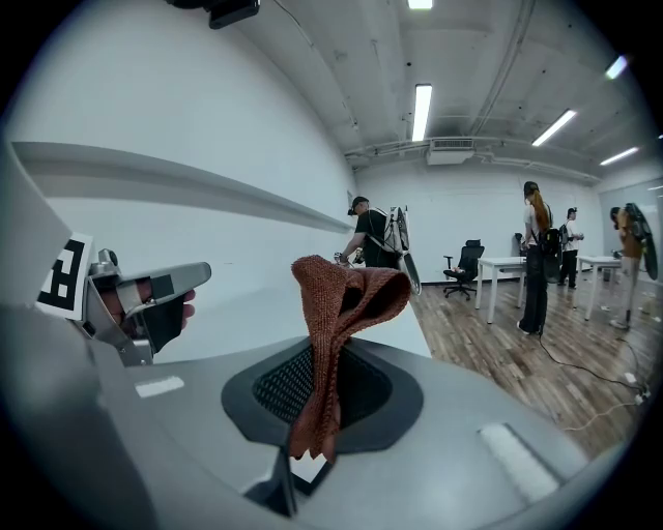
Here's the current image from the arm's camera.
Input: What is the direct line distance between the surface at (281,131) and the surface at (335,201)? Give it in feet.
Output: 4.0 ft
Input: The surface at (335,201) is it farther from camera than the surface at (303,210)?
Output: Yes
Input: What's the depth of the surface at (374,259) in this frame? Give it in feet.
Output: 4.8 ft
